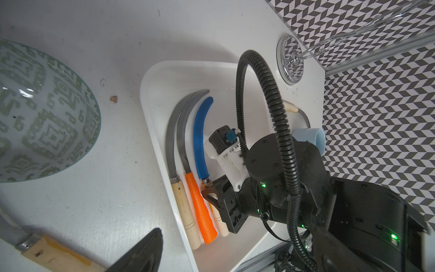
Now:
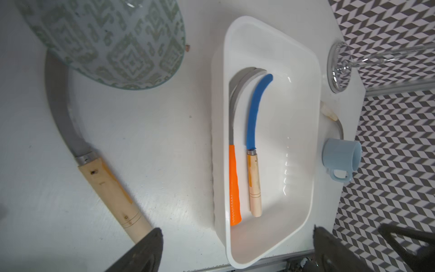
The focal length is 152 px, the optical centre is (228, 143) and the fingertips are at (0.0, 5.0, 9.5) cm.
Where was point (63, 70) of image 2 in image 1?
out of view
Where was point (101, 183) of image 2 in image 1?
[50, 261]
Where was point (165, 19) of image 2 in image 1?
[74, 89]
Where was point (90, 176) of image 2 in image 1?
[36, 258]
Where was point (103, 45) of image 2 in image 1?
[15, 132]
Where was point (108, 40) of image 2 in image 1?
[19, 125]
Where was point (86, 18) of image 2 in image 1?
out of view
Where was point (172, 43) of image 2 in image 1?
[88, 109]
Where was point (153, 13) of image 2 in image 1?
[61, 85]
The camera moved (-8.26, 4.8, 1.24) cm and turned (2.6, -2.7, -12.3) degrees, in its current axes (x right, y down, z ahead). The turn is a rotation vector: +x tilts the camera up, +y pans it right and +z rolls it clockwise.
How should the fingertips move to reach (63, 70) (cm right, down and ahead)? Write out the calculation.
Same point in image 1: out of view, so can't triangulate
Estimated depth ≈ 16.0 cm
Right of the camera ≈ -17.4 cm
Down from the camera ≈ -7.2 cm
From the fingertips = (right, down, depth) - fingertips = (-17.4, -7.2, 16.0) - (0.0, 5.0, 9.5) = (-17.4, -12.2, 6.5) cm
If I closed now, would that point be between the fingertips? no
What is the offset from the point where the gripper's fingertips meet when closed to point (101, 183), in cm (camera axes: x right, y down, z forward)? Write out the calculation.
Same point in image 1: (50, 261)
Lens distortion: small
With the camera's turn undone = (50, 261) rotated by (-2.6, 2.7, 12.3) degrees = (41, 226)
Disparity in x = 41 - 101 = -60 px
Pixels from centre = 41 - 228 = -187 px
Depth = (focal length * move right - pixels from centre * move ahead) / disparity = (152 * (-8.26) - (-187) * 1.24) / (-60) = (-1255.52 - (-231.88)) / (-60) = -1023.64 / (-60) = 17.1 cm
Right of the camera ≈ -14.3 cm
Down from the camera ≈ 4.3 cm
From the fingertips = (right, down, depth) - fingertips = (-14.3, 4.3, 17.1) - (0.0, 5.0, 9.5) = (-14.3, -0.7, 7.6) cm
If I closed now, would that point be between the fingertips? no
